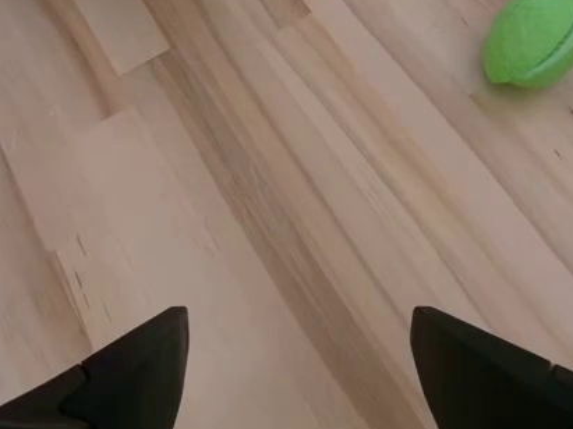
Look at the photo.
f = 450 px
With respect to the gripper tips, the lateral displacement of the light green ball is 14 centimeters to the right.
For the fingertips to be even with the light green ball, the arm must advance 18 centimeters.
